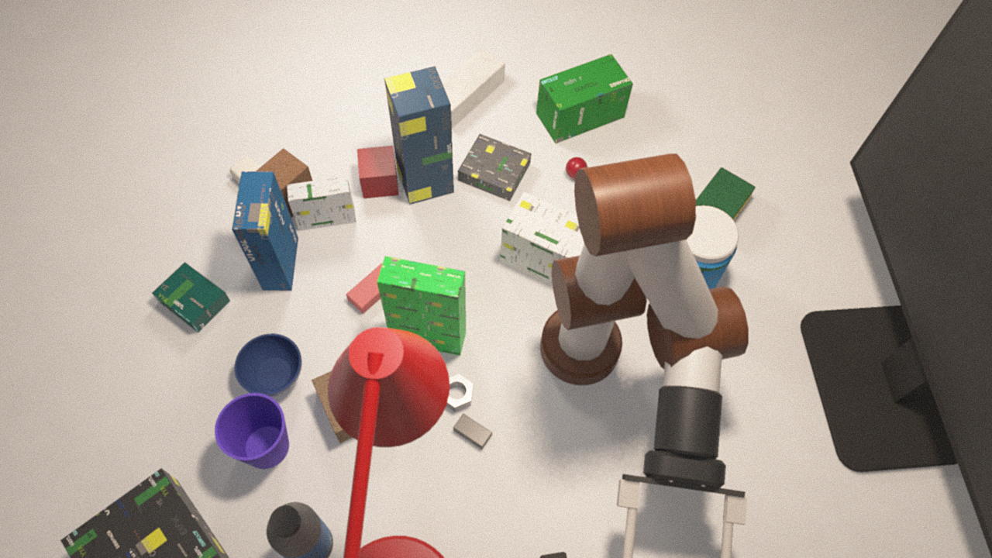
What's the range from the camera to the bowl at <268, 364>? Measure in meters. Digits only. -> 1.029
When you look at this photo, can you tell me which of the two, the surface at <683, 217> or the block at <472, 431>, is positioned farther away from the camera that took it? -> block at <472, 431>
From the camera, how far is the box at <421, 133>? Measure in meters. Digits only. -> 1.024
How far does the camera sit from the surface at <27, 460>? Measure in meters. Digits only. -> 0.967
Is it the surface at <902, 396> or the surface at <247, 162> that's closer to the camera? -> surface at <902, 396>
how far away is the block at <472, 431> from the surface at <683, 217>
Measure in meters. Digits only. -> 0.429
